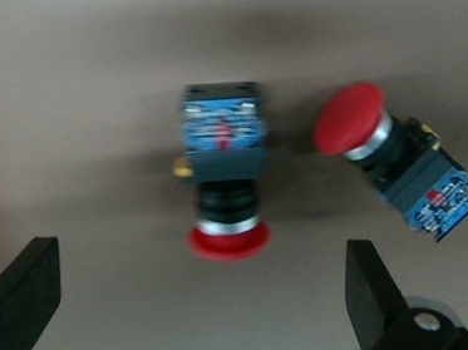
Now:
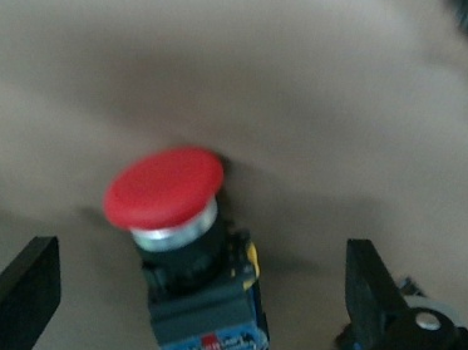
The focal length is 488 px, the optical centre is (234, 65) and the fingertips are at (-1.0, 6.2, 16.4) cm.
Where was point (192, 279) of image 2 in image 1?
[400, 161]
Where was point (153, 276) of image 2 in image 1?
[376, 172]
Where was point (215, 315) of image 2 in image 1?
[427, 176]
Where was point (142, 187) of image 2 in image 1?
[337, 124]
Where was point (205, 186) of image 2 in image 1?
[374, 104]
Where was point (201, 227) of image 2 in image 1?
[386, 129]
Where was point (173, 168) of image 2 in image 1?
[348, 103]
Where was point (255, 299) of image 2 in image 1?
[445, 154]
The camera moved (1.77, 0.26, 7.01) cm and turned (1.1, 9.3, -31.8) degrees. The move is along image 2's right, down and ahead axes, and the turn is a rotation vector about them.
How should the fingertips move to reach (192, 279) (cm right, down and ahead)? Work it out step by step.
In image 1: (400, 161)
Lens distortion: small
Corrected for the turn = (400, 161) rotated by (-1.1, -9.3, 31.8) degrees = (245, 218)
Parallax in y = 218 − 279 = -61 px
Pixels from centre = 218 − 65 = 153 px
Depth = (focal length × move down − pixels from centre × move ahead) ÷ parallax = (488 × 0.26 − 153 × 7.01) ÷ (-61) = (126.88 − 1072.53) ÷ (-61) = -945.65 ÷ (-61) = 15.5 cm
Right of the camera = (x − centre x) × depth ÷ focal length = (192 − 234) × 15.5 ÷ 488 = -1.3 cm
Down from the camera = (y − centre y) × depth ÷ focal length = (279 − 65) × 15.5 ÷ 488 = 6.8 cm
From the fingertips = (right, down, depth) − fingertips = (-1.3, 6.8, 15.5) − (-1.0, 6.2, 16.4) = (-0.3, 0.6, -0.9) cm
Between the fingers? yes
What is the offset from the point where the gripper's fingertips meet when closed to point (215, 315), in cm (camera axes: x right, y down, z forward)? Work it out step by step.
In image 1: (427, 176)
Lens distortion: small
Corrected for the turn = (427, 176) rotated by (-1.1, -9.3, 31.8) degrees = (259, 243)
Parallax in y = 243 − 315 = -72 px
Pixels from centre = 243 − 65 = 178 px
Depth = (focal length × move down − pixels from centre × move ahead) ÷ parallax = (488 × 0.26 − 178 × 7.01) ÷ (-72) = (126.88 − 1247.78) ÷ (-72) = -1120.9 ÷ (-72) = 15.6 cm
Right of the camera = (x − centre x) × depth ÷ focal length = (215 − 234) × 15.6 ÷ 488 = -0.6 cm
Down from the camera = (y − centre y) × depth ÷ focal length = (315 − 65) × 15.6 ÷ 488 = 8.0 cm
From the fingertips = (right, down, depth) − fingertips = (-0.6, 8.0, 15.6) − (-1.0, 6.2, 16.4) = (0.4, 1.8, -0.8) cm
Between the fingers? maybe
